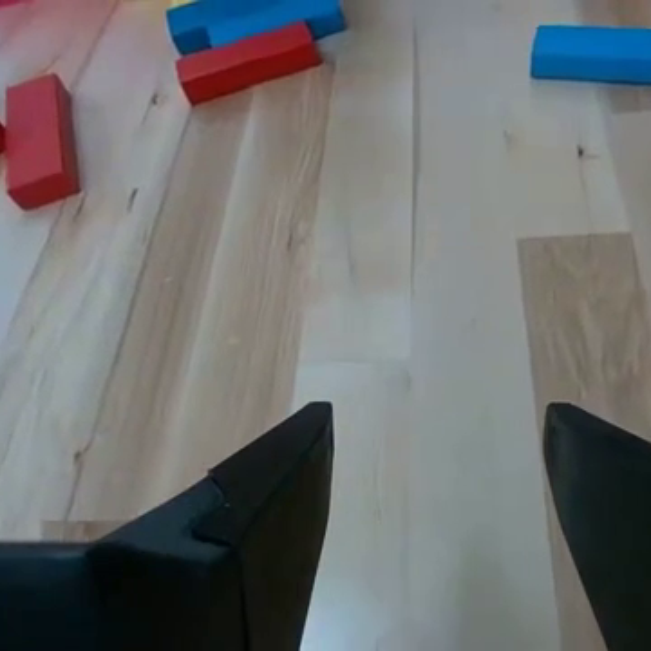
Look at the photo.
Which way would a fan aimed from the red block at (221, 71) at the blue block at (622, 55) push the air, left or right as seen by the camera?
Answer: Right
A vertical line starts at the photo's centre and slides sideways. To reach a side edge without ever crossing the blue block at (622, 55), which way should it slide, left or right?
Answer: Left
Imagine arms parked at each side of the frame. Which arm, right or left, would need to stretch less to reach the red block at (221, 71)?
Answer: Left
